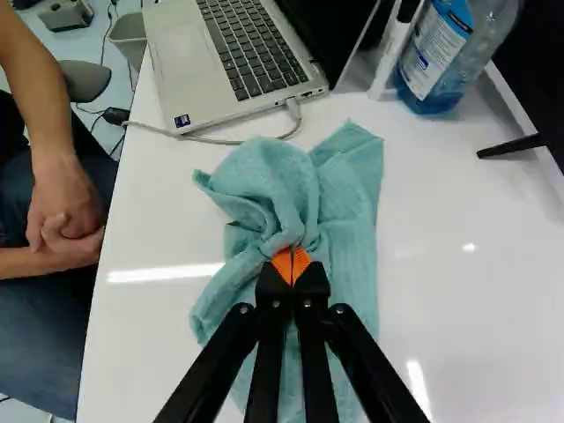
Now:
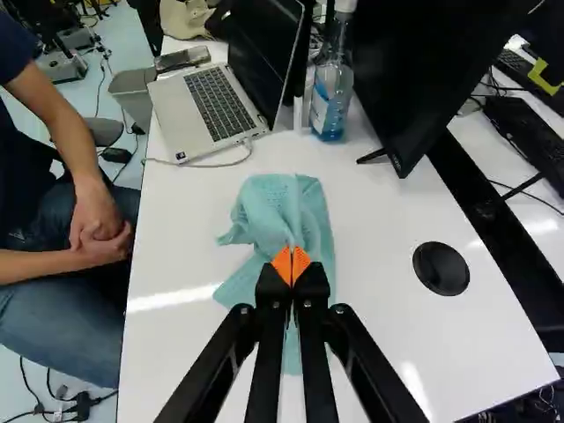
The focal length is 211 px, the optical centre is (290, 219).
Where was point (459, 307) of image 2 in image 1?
out of view
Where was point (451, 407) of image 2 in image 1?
out of view
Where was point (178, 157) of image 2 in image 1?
[179, 123]
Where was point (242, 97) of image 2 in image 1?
[285, 30]
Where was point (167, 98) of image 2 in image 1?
[168, 29]
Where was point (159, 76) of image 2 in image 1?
[161, 0]
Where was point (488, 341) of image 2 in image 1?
out of view
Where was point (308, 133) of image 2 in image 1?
[393, 98]
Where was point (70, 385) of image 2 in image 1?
hidden
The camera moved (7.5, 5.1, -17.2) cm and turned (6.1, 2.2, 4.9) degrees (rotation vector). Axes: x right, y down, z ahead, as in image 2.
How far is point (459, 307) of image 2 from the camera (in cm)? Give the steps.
Same point in image 1: out of view, so can't triangulate
Depth by eye ≈ 32.4 cm
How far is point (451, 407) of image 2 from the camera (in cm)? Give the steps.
Same point in image 1: out of view, so can't triangulate
Depth by eye ≈ 26.9 cm
